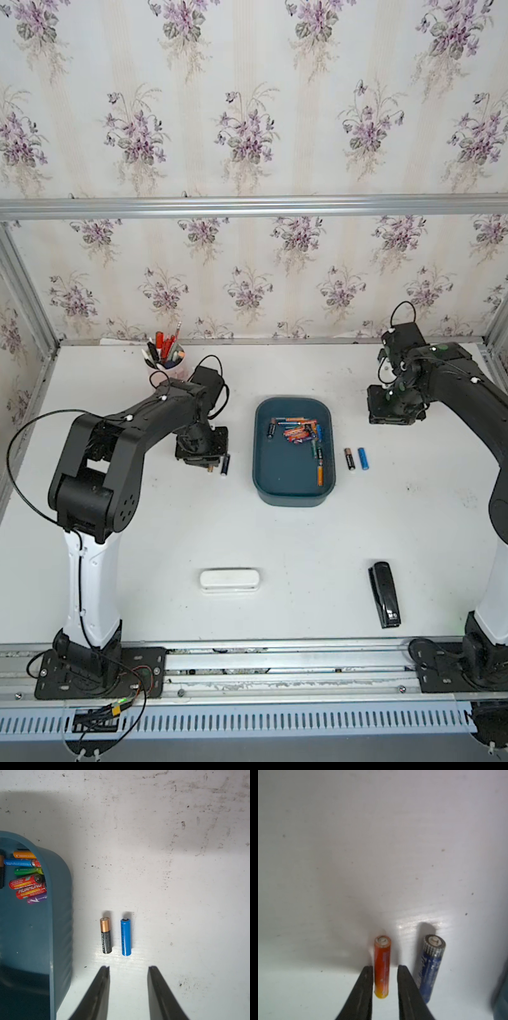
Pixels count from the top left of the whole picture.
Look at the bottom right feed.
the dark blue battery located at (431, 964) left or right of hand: right
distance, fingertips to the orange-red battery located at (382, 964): 1.3 cm
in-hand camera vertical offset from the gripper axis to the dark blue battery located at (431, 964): up 1.1 cm
